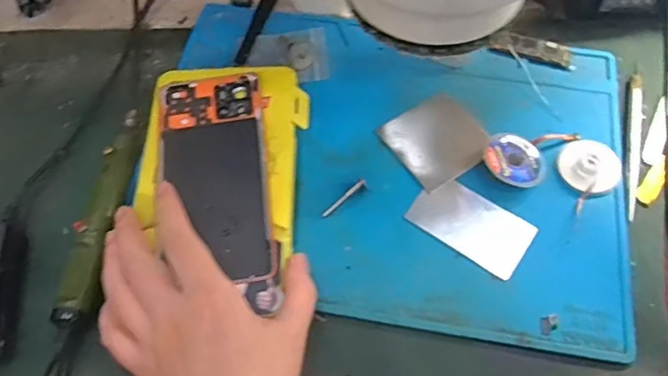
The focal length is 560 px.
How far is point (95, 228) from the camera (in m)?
0.372
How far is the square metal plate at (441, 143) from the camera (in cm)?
42.1
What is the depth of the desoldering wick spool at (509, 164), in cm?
40.4
